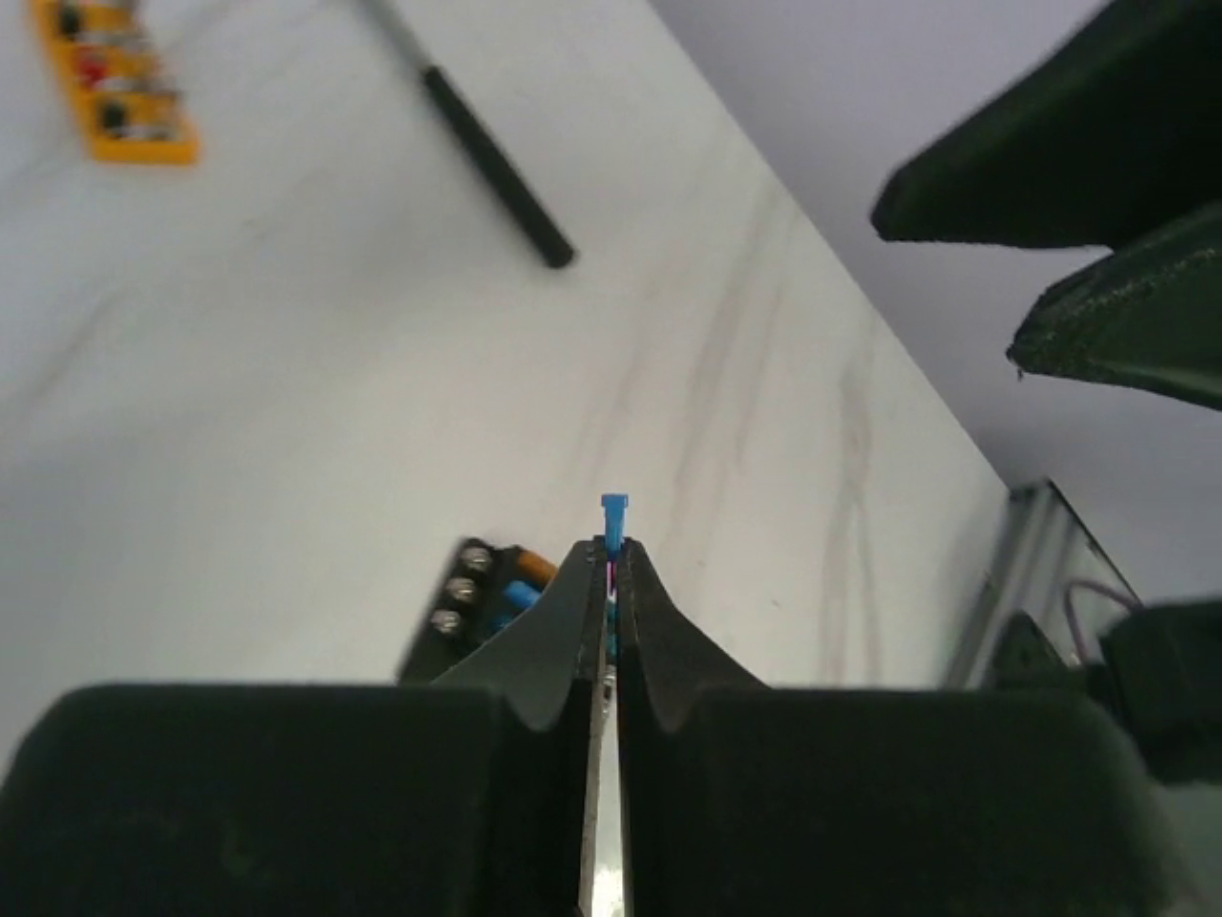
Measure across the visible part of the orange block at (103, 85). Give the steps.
True size ≈ 3.7 cm
Endpoints: (68, 101), (157, 61)
Size in the image = √((157 − 68)² + (101 − 61)²) = 98 px
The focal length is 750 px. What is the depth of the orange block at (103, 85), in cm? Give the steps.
Distance from the camera = focal length × true size / size in the image = 750 × 3.7 / 98 = 28.3 cm
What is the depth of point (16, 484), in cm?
22.8
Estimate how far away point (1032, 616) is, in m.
0.574
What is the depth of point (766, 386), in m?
0.503
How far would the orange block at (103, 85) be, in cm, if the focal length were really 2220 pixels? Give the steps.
Distance from the camera = focal length × true size / size in the image = 2220 × 3.7 / 98 = 83.8 cm
